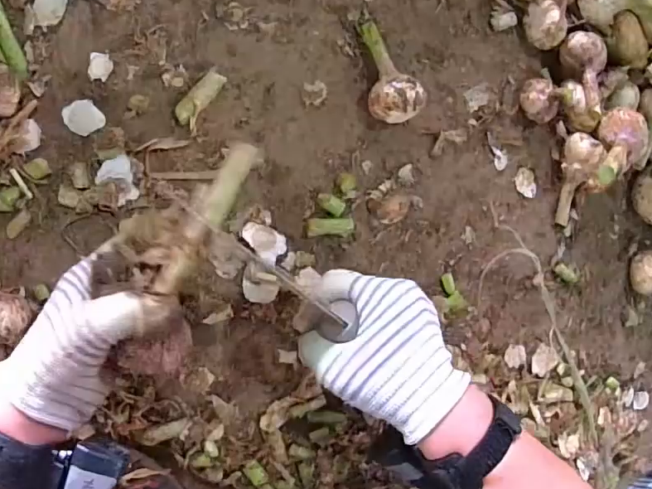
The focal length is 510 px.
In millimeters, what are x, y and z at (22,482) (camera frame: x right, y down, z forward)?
(-165, 142, 233)

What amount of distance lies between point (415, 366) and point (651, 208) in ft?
1.52

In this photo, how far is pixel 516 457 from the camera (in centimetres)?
28.0

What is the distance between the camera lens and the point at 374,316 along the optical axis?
29.3cm

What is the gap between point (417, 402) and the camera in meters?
0.29

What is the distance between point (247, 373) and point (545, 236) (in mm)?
360

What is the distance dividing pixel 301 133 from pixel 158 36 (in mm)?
152

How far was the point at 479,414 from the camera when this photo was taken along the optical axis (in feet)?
0.95

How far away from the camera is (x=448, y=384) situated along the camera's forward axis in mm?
295

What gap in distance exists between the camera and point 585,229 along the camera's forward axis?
0.57 metres

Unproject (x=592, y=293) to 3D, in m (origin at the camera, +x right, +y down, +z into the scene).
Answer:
(0.347, 0.061, 0.591)

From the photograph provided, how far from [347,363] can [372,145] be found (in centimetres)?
24.5

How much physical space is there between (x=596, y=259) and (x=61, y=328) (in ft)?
1.96

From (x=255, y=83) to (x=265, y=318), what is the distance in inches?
8.34

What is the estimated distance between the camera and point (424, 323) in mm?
302

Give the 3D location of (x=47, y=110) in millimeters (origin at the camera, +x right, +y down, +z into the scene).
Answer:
(-238, -119, 388)

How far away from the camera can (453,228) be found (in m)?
0.52

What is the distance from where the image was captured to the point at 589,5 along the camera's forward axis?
0.45 m
